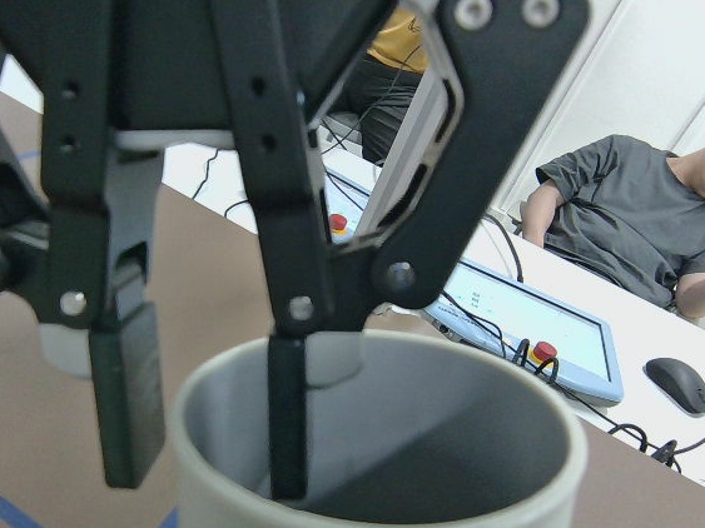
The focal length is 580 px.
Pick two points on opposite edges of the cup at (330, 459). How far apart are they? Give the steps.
Physical span: about 8.1 cm
Endpoints: (177, 459), (585, 459)
Span in the image = 585 - 177 = 408 px
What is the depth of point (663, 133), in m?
2.117
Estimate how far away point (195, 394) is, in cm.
13.4
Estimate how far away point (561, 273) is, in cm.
114.1
